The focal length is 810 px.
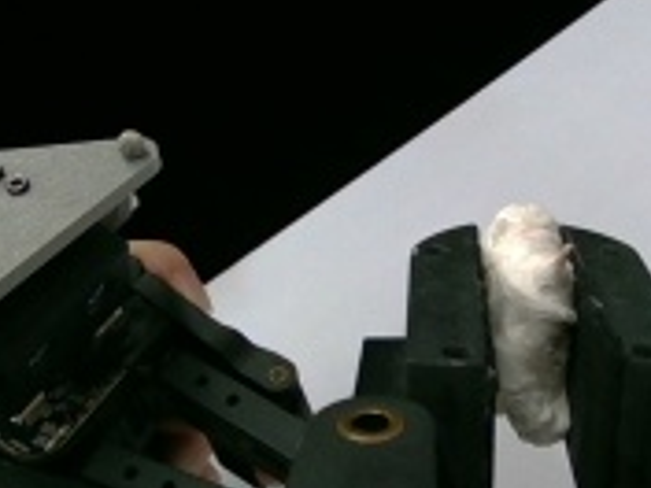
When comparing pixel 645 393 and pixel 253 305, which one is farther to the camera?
pixel 253 305

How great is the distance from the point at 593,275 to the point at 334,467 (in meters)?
0.042

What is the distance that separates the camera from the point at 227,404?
208 mm

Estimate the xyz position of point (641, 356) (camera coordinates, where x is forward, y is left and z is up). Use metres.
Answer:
(0.074, -0.031, -0.011)

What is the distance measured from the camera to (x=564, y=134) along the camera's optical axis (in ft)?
1.269

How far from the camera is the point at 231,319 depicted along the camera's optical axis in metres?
0.452

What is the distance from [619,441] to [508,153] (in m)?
0.347

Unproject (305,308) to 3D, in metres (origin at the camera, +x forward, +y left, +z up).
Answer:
(0.412, 0.009, -0.033)

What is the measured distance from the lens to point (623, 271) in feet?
0.297

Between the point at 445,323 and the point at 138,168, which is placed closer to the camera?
the point at 445,323

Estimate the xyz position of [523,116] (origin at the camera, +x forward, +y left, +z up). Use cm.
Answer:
(43.0, -10.9, 7.0)

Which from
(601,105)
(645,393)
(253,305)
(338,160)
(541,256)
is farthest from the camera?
(338,160)

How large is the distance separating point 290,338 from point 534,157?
0.148m

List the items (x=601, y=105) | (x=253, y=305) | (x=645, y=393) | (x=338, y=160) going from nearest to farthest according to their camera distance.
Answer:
(x=645, y=393)
(x=601, y=105)
(x=253, y=305)
(x=338, y=160)

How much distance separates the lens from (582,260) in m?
0.095

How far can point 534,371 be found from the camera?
9.2 centimetres

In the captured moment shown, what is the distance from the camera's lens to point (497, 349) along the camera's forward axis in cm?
9.4

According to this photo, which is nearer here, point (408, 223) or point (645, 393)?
point (645, 393)

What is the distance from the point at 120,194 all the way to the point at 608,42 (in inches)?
13.58

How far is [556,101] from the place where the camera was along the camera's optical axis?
1.379 feet

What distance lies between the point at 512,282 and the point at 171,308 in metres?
0.137

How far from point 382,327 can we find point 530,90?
0.184 metres

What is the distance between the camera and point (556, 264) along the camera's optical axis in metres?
0.097
